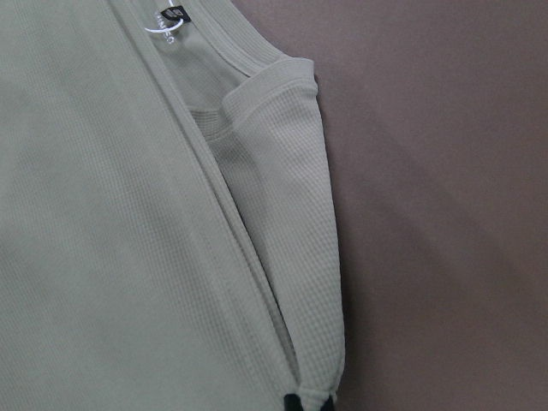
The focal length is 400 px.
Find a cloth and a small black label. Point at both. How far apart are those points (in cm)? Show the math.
Cloth: pixel (149, 128), depth: about 24.1 cm
Small black label: pixel (175, 13), depth: about 25.5 cm
Offset across the image: about 7.8 cm
Depth offset = 25.5 - 24.1 = 1.4 cm
Straight-line distance = sqrt(offset across the image^2 + depth offset^2) = sqrt(7.8^2 + 1.4^2) = 7.9 cm
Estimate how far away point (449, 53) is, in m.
0.220
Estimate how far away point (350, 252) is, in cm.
21.6
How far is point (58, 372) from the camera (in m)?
0.234
